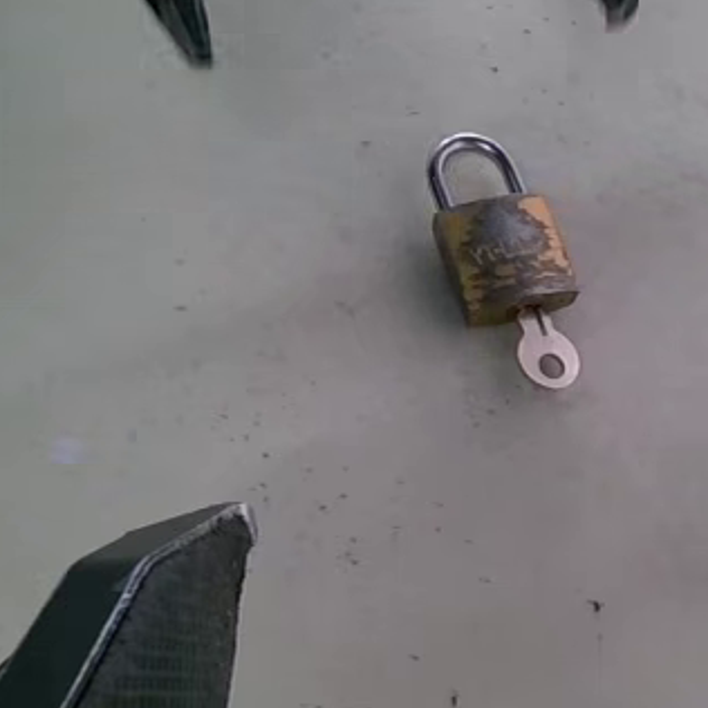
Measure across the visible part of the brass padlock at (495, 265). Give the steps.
True size: about 2.5 cm
Edges: (453, 282), (562, 240)
Size in pixels = sqrt((562 - 453)^2 + (282 - 240)^2) = 117 px
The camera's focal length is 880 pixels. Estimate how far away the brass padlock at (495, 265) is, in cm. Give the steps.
Distance = focal length * true size / size in pixels = 880 * 2.5 / 117 = 18.8 cm
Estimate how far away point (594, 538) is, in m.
0.177
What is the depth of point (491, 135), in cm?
20.8
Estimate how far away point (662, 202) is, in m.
0.210
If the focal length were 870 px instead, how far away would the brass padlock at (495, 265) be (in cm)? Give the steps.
Distance = focal length * true size / size in pixels = 870 * 2.5 / 117 = 18.6 cm
